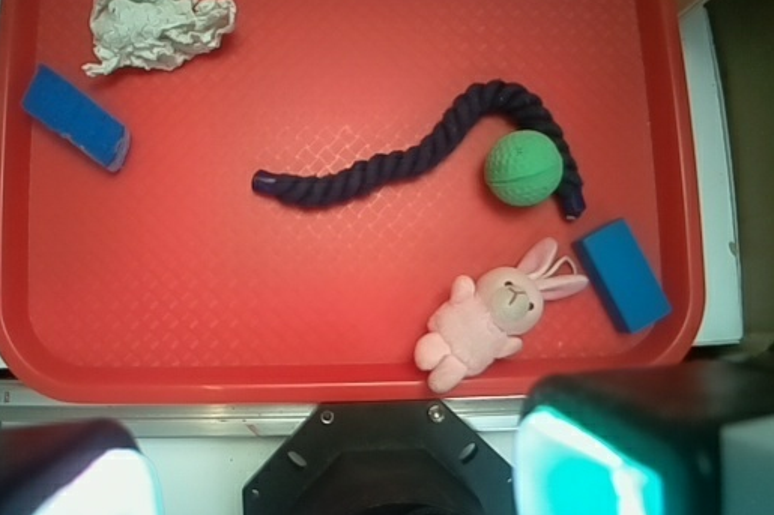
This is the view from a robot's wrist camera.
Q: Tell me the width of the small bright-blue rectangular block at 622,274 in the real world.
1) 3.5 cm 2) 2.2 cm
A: 1
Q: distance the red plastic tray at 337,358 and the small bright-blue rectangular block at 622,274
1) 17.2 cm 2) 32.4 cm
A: 1
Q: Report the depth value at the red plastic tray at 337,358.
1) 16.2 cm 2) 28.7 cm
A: 2
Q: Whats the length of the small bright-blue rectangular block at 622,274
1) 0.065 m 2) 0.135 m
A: 1
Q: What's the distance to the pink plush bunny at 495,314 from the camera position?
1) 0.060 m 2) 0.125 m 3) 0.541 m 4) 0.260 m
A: 4
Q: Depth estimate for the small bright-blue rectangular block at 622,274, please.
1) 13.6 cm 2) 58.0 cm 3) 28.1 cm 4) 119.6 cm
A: 3
